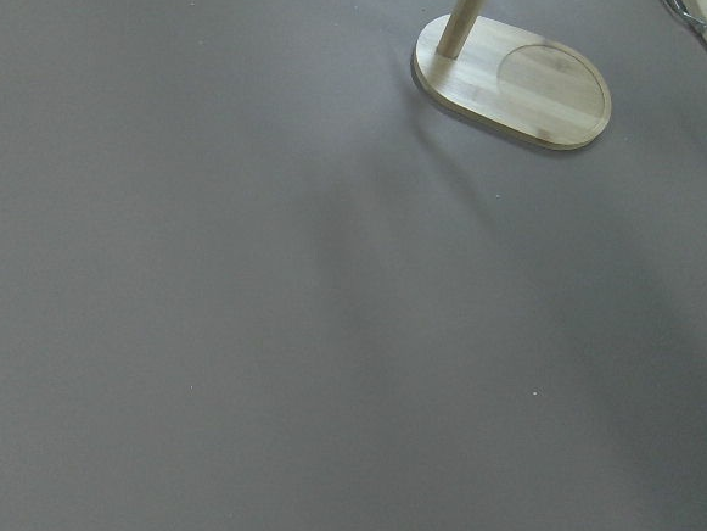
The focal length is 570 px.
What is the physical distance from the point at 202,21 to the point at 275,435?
40.7cm

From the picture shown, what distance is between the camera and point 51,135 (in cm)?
48.8

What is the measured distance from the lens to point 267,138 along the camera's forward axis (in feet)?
1.728

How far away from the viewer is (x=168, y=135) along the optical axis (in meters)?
0.508

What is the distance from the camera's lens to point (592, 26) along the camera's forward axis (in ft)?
2.173

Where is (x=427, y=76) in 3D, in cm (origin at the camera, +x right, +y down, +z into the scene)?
(7.5, -19.2, 57.9)

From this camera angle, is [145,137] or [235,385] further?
[145,137]

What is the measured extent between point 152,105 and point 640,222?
1.586 feet

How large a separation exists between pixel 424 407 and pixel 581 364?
0.149 metres

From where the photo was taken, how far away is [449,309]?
1.621 ft

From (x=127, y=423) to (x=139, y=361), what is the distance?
0.047 metres

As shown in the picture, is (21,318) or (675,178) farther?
(675,178)

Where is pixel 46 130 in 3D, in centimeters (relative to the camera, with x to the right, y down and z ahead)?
(-26.7, -11.7, 48.9)

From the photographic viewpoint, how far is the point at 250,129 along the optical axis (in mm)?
527

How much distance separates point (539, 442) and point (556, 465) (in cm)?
2.2

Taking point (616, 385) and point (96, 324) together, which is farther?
point (616, 385)

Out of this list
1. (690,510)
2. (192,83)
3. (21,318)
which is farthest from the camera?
(192,83)

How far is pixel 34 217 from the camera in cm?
45.8

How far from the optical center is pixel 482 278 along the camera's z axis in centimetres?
51.2

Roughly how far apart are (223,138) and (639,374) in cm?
42.9

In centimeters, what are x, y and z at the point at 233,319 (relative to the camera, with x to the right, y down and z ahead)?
(-9.8, 4.4, 45.6)

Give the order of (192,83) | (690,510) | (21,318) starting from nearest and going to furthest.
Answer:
1. (21,318)
2. (690,510)
3. (192,83)

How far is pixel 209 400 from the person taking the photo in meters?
0.429
